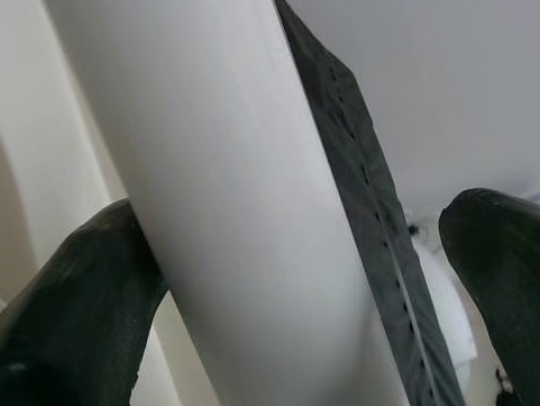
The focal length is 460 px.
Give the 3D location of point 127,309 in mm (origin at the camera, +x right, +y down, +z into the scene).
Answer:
(-22, 17, 73)

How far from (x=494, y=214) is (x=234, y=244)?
0.158 ft

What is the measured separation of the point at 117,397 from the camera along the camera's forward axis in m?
0.071

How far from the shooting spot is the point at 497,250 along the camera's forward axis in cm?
8.1

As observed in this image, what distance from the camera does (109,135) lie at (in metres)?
0.071

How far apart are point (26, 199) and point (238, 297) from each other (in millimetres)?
183

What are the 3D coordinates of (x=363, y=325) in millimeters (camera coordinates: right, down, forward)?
(16, 22, 81)

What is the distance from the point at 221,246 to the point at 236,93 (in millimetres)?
24

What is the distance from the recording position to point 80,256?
0.232 feet

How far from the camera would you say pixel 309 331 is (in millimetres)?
77

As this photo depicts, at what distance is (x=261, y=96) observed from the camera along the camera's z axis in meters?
0.069

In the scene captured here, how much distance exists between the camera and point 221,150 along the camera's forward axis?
2.70 inches

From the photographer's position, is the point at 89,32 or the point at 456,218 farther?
the point at 456,218

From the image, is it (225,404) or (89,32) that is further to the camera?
(225,404)

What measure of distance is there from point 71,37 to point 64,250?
0.106 ft

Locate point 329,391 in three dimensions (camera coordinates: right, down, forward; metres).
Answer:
(0.010, 0.032, 0.079)

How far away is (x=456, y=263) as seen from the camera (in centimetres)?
9.6

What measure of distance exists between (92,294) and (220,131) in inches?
1.18

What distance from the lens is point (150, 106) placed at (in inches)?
2.63

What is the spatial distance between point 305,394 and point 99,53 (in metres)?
0.064
